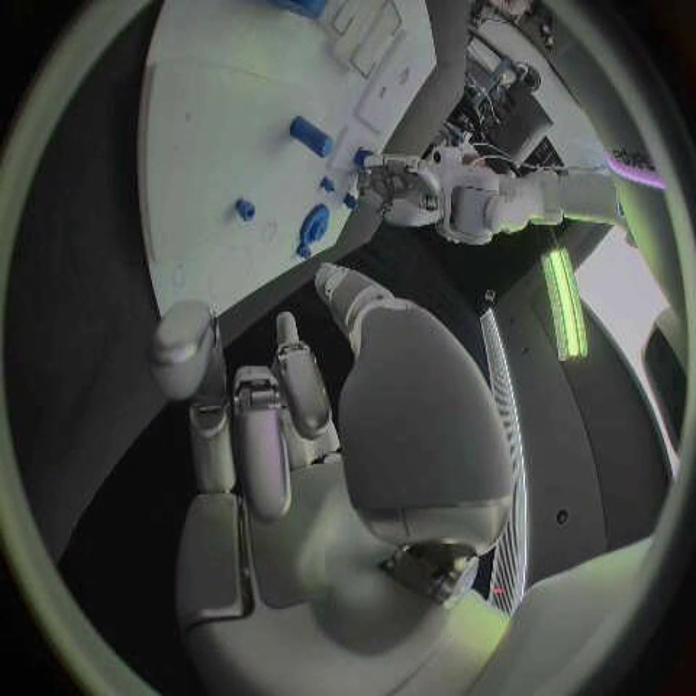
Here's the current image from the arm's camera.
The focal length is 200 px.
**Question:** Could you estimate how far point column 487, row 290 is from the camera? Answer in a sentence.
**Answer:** In camera coordinates, point column 487, row 290 has a depth of 248 cm.

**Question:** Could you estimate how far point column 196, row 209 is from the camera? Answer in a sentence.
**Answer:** In camera coordinates, point column 196, row 209 has a depth of 10 cm.

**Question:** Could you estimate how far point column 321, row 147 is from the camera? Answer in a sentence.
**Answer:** In camera coordinates, point column 321, row 147 has a depth of 12 cm.

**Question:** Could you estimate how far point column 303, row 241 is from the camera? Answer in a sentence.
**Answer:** In camera coordinates, point column 303, row 241 has a depth of 29 cm.

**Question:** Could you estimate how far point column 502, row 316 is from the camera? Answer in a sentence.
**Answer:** In camera coordinates, point column 502, row 316 has a depth of 221 cm.

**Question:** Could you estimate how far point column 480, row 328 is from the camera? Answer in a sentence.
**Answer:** In camera coordinates, point column 480, row 328 has a depth of 250 cm.

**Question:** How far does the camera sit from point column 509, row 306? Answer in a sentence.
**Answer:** Relative to the camera, point column 509, row 306 sits at a depth of 216 cm.

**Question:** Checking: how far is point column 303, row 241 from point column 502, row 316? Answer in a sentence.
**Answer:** The vector from point column 303, row 241 to point column 502, row 316 has a length of 303 cm.

